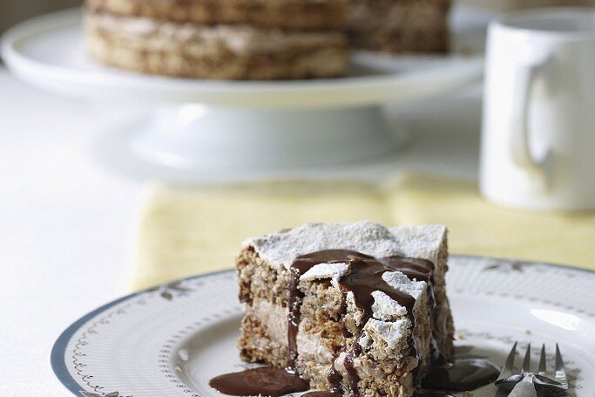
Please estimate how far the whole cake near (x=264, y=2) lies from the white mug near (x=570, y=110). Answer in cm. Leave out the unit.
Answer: 25.3
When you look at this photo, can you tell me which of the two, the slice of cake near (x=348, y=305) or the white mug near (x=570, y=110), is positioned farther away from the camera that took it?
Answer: white mug
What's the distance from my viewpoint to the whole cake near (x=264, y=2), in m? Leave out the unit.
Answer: 1.164
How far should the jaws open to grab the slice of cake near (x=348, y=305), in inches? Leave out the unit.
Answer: 3.3
